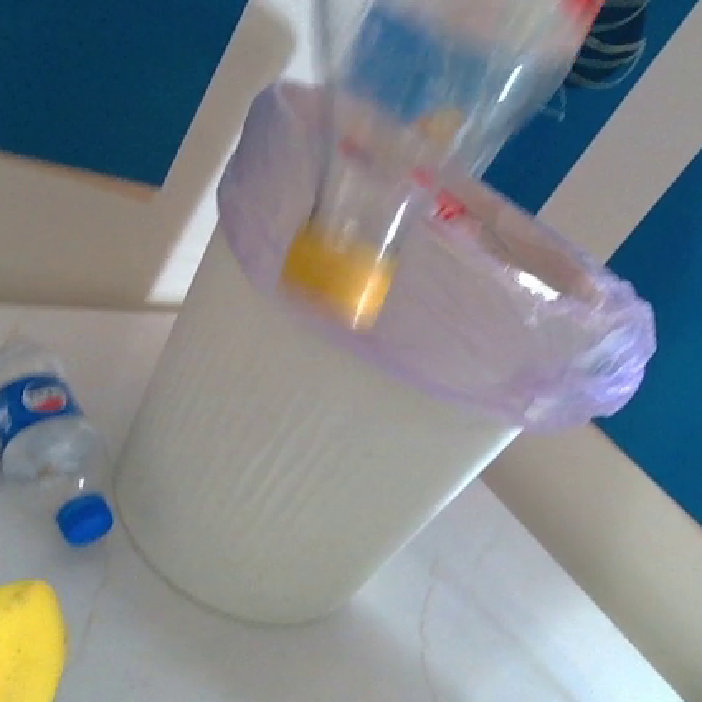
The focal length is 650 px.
The TCP must translate sideways to align with the blue cap located at [86, 521], by 18 cm left.
The approach depth from the fingertips to the blue cap located at [86, 521] is about 24 cm.
